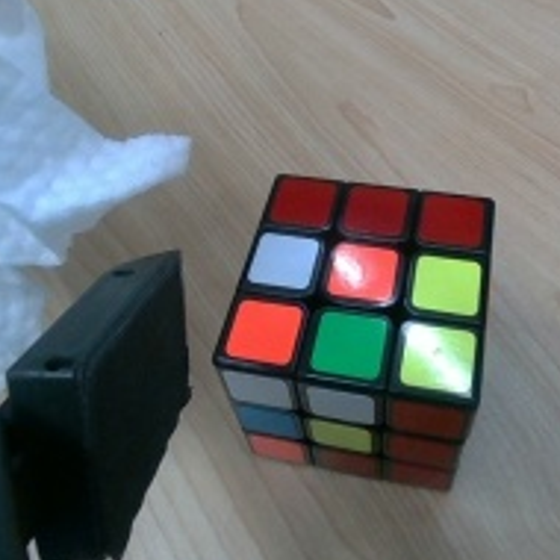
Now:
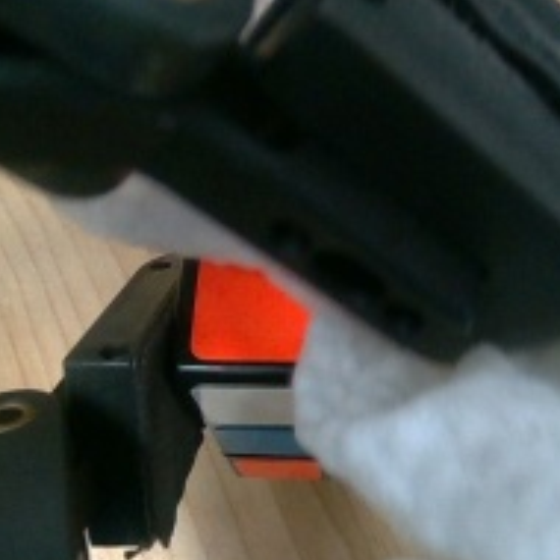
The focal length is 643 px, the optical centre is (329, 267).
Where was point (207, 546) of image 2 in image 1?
[207, 518]
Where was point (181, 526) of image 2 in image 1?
[185, 506]
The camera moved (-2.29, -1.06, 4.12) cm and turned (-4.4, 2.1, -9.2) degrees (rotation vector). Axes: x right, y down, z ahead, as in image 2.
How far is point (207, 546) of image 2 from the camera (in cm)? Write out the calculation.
Match in image 1: (207, 518)
Lens distortion: small
With the camera's turn undone = (207, 518) rotated by (4.4, -2.1, 9.2) degrees = (152, 441)
Parallax in y = 441 - 546 = -105 px
Pixels from centre = 441 - 267 = 174 px
Depth = (focal length * move down - pixels from centre * move ahead) / parallax = (643 * (-1.06) - 174 * 4.12) / (-105) = (-681.58 - 716.88) / (-105) = -1398.46 / (-105) = 13.3 cm
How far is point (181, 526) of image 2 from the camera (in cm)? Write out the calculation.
Match in image 1: (185, 506)
Lens distortion: small
With the camera's turn undone = (185, 506) rotated by (4.4, -2.1, 9.2) degrees = (132, 426)
Parallax in y = 426 - 526 = -100 px
Pixels from centre = 426 - 267 = 159 px
Depth = (focal length * move down - pixels from centre * move ahead) / parallax = (643 * (-1.06) - 159 * 4.12) / (-100) = (-681.58 - 655.08) / (-100) = -1336.66 / (-100) = 13.4 cm
